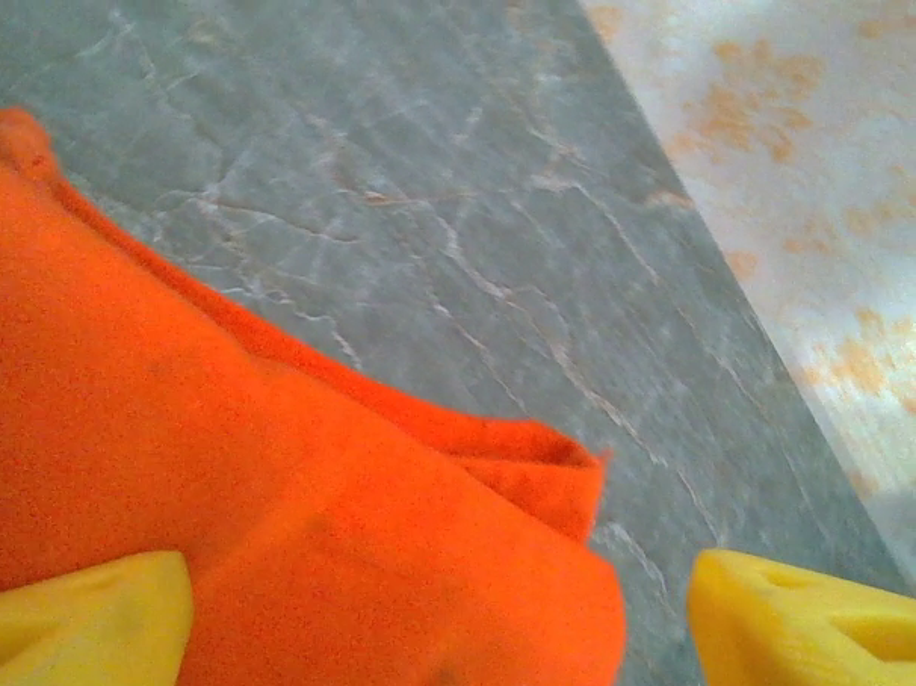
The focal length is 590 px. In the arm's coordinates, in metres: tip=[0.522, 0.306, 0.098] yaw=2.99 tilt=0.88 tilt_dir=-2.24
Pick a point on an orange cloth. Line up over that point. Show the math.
Orange cloth: pixel (393, 570)
Spot straight below the gripper: (322, 563)
Error right in the picture: about 0.018 m
Error up in the picture: about -0.002 m
Picture right, in the arm's axes = (cos(yaw), sin(yaw)) = (cos(2.99), sin(2.99)) = (-0.989, 0.151)
Picture up, in the arm's axes = (-sin(yaw), cos(yaw)) = (-0.151, -0.989)
Move = error right * picture right + error up * picture up = 0.018 * (-0.989, 0.151) + (-0.002) * (-0.151, -0.989) = (-0.017, 0.005) m
Goal = tip + move = (0.522, 0.306) + (-0.017, 0.005) = (0.505, 0.311) m
Length of the move = sqrt((-0.017)^2 + 0.005^2) = 0.018 m
Lined up before moving (within 0.02 m)? 0.018 < 0.02, so yes
